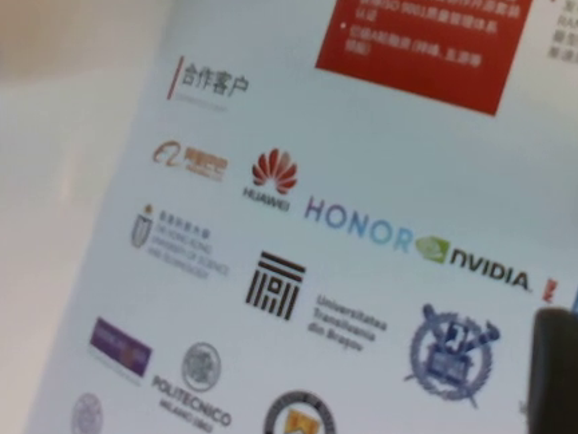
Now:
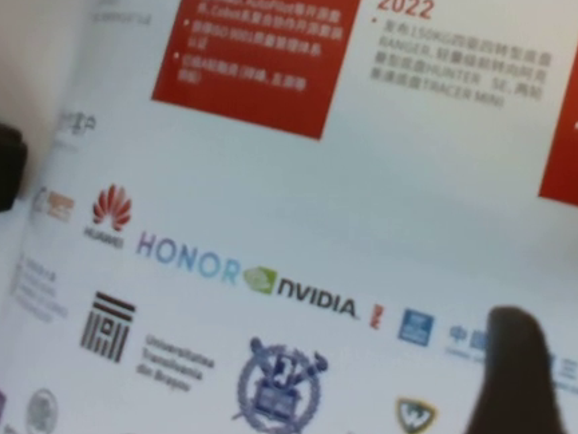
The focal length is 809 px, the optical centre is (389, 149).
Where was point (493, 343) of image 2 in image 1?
on the gripper
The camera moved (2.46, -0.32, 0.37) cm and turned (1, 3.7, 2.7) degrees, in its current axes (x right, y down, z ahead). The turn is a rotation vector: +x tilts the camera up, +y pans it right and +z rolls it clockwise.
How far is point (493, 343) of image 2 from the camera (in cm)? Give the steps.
Match in image 1: it moves with the camera, so can't triangulate
Depth by eye ≈ 10.3 cm
